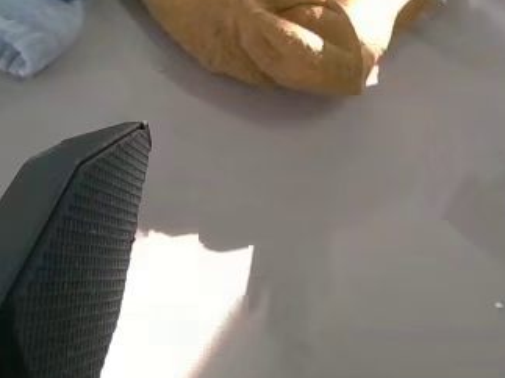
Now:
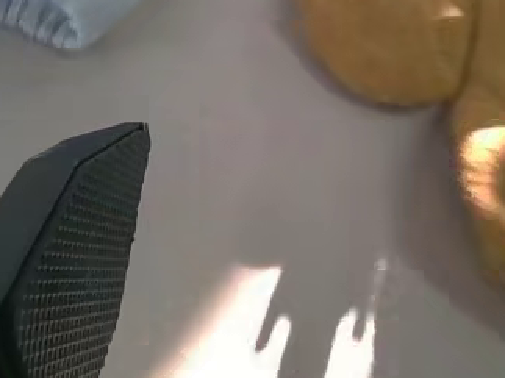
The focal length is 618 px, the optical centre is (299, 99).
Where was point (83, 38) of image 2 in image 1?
[31, 66]
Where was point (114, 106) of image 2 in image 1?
[57, 113]
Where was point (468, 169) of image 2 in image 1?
moved
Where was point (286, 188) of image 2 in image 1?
[190, 161]
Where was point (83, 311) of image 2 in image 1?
on the gripper
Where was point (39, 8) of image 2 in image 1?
out of view
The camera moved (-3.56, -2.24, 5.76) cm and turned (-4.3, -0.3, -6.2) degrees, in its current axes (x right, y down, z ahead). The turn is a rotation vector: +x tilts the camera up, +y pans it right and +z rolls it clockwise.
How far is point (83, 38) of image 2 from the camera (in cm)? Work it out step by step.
In image 1: (31, 66)
Lens distortion: small
Without the rotation = (31, 66) rotated by (4.3, 0.3, 6.2) degrees = (40, -9)
Shift in y = -9 - 38 = -47 px
Pixels from centre = -9 - 99 = -108 px
Depth = (focal length * move down - pixels from centre * move ahead) / shift = (618 * (-2.24) - (-108) * 5.76) / (-47) = (-1384.32 - (-622.08)) / (-47) = -762.24 / (-47) = 16.2 cm
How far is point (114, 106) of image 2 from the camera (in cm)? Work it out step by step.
In image 1: (57, 113)
Lens distortion: small
Without the rotation = (57, 113) rotated by (4.3, 0.3, 6.2) degrees = (62, 41)
Shift in y = 41 - 106 = -65 px
Pixels from centre = 41 - 99 = -58 px
Depth = (focal length * move down - pixels from centre * move ahead) / shift = (618 * (-2.24) - (-58) * 5.76) / (-65) = (-1384.32 - (-334.08)) / (-65) = -1050.24 / (-65) = 16.2 cm
